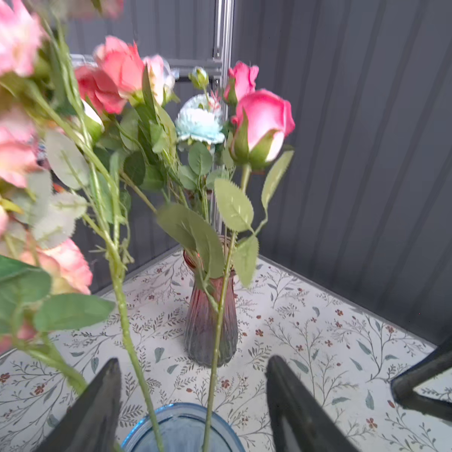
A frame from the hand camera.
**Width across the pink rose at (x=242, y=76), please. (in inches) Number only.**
1.7

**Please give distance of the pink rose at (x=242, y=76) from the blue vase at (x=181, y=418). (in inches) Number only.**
16.4

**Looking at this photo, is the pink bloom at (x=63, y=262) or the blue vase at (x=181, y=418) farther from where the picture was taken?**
blue vase

